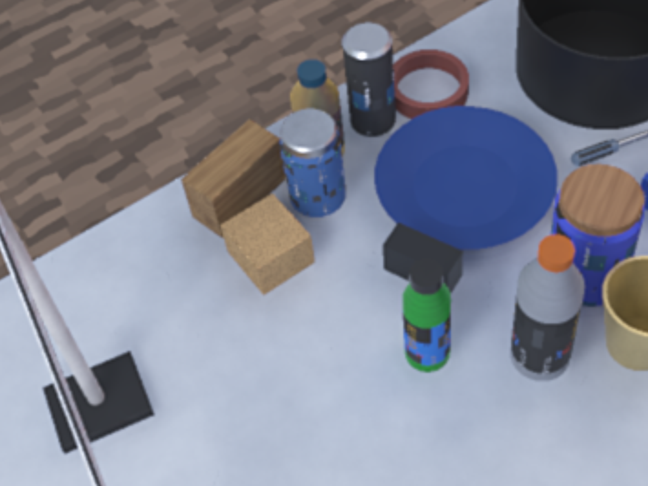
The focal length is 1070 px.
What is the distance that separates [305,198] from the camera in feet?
3.668

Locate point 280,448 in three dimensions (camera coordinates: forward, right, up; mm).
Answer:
(1003, -40, -190)

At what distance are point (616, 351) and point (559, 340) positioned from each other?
8.1cm

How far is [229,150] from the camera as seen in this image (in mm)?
1124

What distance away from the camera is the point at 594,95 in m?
1.143

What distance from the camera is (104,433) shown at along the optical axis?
101.9 centimetres

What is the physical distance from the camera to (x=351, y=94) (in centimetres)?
116.0

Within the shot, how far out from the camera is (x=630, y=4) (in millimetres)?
1265

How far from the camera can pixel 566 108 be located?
46.35 inches

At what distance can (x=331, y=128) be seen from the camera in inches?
42.07

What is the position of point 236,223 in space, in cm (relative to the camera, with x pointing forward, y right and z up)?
(109.3, -8.9, 2.0)

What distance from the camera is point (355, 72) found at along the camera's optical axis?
112.3cm

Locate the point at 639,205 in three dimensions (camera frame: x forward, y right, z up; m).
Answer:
(0.960, 0.287, 0.034)
